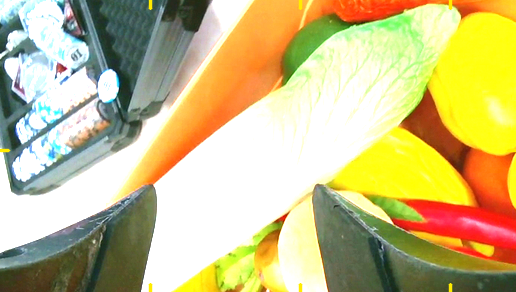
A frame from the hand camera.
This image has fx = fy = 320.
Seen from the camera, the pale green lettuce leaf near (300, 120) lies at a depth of 20.7 centimetres.
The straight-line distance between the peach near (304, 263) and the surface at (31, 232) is 48.3 centimetres.
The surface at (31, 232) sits 48.1 centimetres from the camera.
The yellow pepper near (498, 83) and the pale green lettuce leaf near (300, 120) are 12.0 centimetres apart.
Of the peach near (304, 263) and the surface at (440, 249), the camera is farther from the peach near (304, 263).
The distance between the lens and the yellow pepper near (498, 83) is 19.9 centimetres.
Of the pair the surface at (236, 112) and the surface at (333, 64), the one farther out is the surface at (236, 112).
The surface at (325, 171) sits 21.3 centimetres from the camera.
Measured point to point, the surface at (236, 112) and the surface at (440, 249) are 22.4 centimetres apart.
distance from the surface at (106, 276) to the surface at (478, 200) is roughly 26.0 centimetres
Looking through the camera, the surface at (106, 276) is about 9.0 centimetres away.
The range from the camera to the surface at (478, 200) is 24.6 centimetres.
